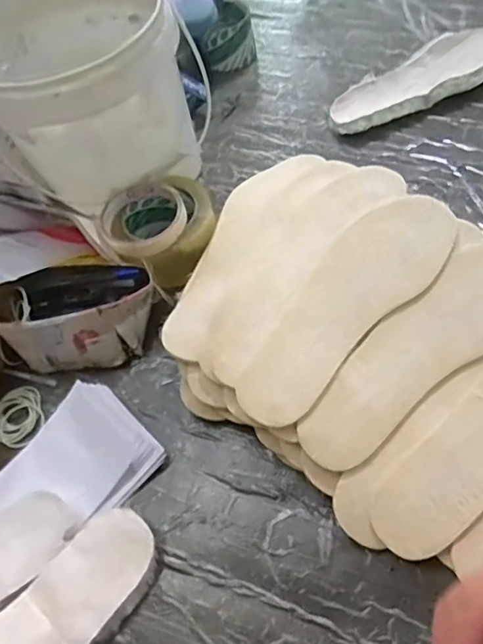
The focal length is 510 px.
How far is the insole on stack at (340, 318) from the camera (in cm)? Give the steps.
Edge pixels: (442, 202), (243, 409)
Real span ≈ 25.5 cm
Apparent span = √((442 − 243)² + (409 − 202)²) = 287 px
Distance from the camera = focal length × real span ÷ apparent span = 510 × 25.5 ÷ 287 = 45.3 cm
